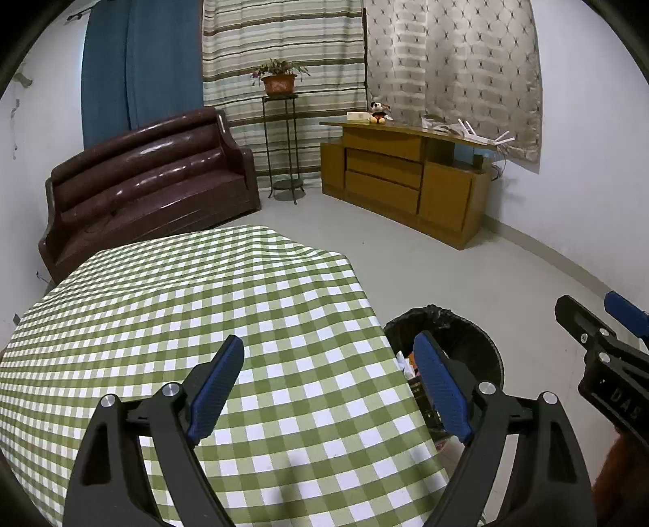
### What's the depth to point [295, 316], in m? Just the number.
0.252

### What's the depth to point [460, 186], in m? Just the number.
1.166

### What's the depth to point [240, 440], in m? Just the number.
0.149

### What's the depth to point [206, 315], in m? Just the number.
0.253

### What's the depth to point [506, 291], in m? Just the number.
1.065

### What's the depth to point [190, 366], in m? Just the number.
0.200

